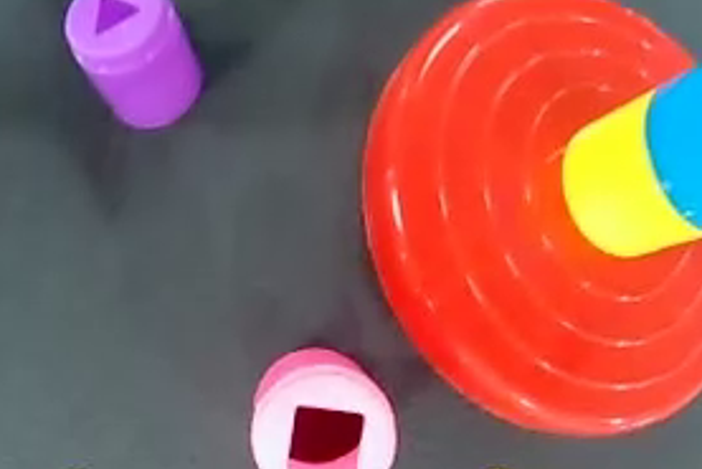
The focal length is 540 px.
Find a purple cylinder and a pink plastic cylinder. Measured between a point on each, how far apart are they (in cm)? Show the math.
Purple cylinder: at (125, 34), depth ≈ 12.9 cm
Pink plastic cylinder: at (323, 419), depth ≈ 12.4 cm
Gap across the image ≈ 11.4 cm
Depth gap = 12.9 − 12.4 = 0.5 cm
Distance = √(gap across the image² + depth gap²) = √(11.4² + 0.5²) = 11.4 cm
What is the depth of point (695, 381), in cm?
15.7
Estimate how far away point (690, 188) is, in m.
0.10
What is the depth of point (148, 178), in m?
0.18
